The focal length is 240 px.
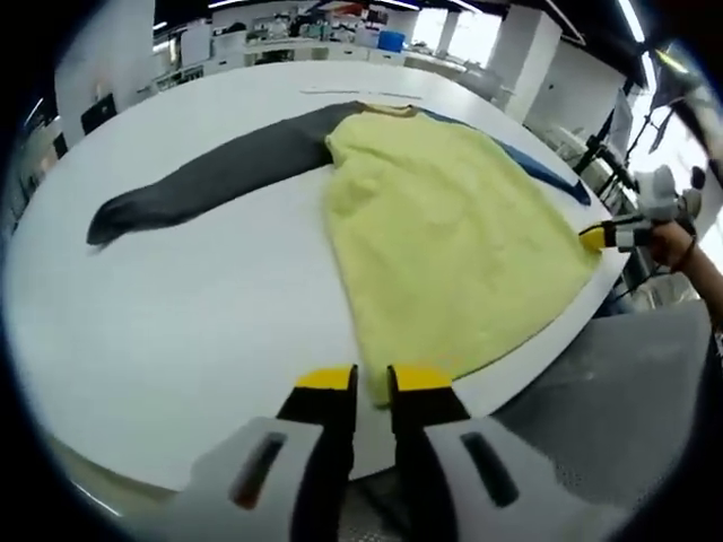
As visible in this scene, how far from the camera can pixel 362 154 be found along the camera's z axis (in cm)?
24.7

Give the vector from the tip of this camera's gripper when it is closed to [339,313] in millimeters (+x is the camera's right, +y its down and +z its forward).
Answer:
(-17, -19, 26)

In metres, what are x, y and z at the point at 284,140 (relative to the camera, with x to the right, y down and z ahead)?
(-0.108, -0.155, 0.255)

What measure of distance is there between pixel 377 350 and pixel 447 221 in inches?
5.39

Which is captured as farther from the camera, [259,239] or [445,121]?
[445,121]

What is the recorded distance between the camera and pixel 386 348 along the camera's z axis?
140mm

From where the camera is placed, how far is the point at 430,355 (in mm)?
141

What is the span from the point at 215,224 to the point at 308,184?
0.317 feet

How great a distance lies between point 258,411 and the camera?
10.6 centimetres

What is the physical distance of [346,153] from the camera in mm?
238

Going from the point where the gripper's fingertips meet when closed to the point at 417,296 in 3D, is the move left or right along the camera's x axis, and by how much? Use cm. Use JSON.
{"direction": "right", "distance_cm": 3.6}

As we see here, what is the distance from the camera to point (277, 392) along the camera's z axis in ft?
0.38

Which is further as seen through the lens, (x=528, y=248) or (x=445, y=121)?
(x=445, y=121)

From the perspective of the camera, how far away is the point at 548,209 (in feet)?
0.92

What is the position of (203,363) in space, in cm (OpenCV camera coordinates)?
(-10.4, 6.2, 11.3)

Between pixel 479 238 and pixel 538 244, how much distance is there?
0.306ft

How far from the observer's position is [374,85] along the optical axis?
49.6 centimetres

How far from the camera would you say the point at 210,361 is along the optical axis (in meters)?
0.12

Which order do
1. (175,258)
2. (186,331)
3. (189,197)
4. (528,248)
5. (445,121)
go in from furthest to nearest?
(445,121) → (528,248) → (189,197) → (175,258) → (186,331)

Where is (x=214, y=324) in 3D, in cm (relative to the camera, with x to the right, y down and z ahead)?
(-10.3, 4.0, 12.8)

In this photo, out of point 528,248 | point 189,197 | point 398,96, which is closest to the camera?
point 189,197

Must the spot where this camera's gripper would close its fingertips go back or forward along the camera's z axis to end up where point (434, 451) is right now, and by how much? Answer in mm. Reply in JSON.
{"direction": "back", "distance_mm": 75}

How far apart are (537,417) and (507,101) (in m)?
4.41

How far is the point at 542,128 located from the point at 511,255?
5.33 m

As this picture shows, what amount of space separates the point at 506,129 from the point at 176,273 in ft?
2.46

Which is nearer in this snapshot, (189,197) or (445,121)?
(189,197)

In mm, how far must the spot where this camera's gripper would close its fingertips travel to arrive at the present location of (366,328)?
24
